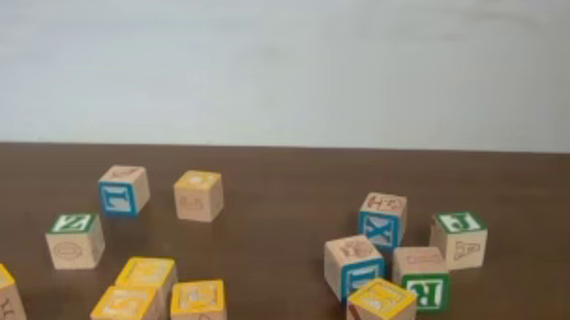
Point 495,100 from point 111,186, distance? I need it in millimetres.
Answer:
They're about 376mm apart.
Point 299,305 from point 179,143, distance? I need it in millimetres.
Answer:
They're about 311mm apart.
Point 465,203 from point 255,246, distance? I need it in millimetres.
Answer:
They're about 189mm apart.
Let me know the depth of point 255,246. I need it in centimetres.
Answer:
Point 255,246 sits about 46.5cm away.
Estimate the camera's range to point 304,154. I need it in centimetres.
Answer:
Around 62.2cm.
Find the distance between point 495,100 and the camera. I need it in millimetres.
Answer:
607mm, roughly.
